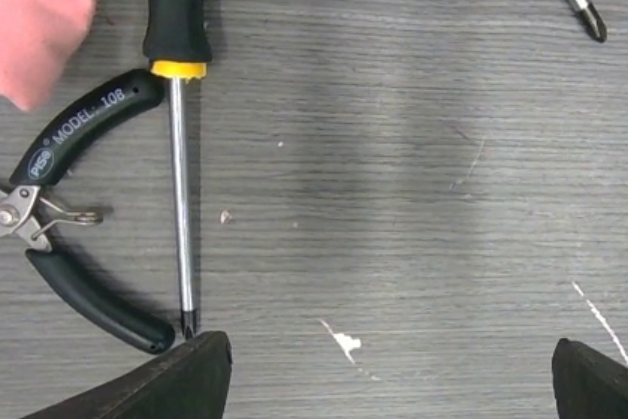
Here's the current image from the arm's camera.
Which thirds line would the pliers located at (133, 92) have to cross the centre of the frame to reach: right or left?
right
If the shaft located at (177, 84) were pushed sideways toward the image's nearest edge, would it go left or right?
left
